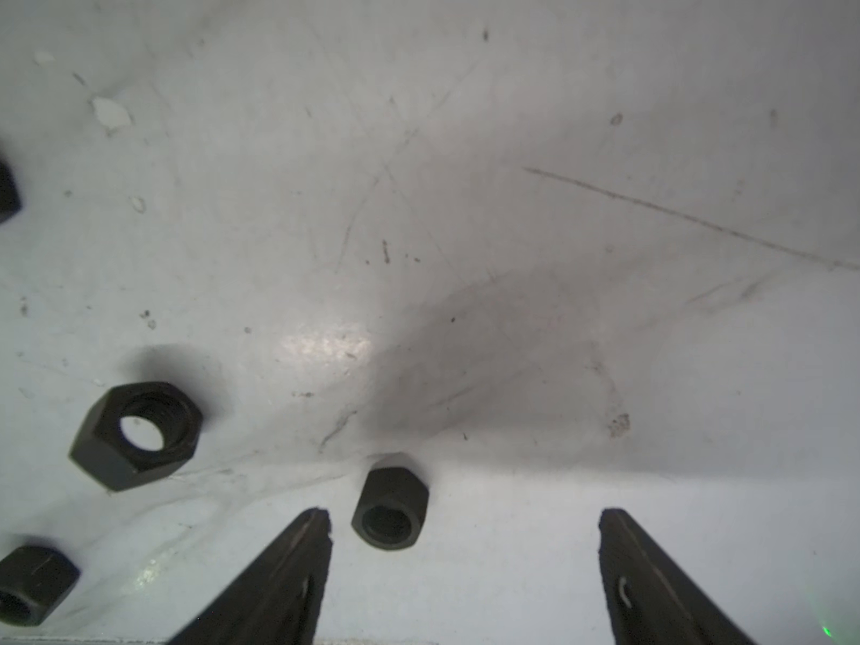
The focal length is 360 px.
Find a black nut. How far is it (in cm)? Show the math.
Pixel: (391, 503)
Edge pixels: (360, 497), (424, 519)
Apparent size = sqrt((424 - 360)^2 + (519 - 497)^2) = 68 px
True size ≈ 2.0 cm
Distance = focal length * true size / apparent size = 360 * 2.0 / 68 = 10.6 cm
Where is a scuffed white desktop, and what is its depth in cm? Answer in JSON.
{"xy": [576, 194], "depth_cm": 8.3}
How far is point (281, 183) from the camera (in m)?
0.09
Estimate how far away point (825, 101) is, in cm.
7.5
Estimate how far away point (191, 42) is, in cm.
7.6
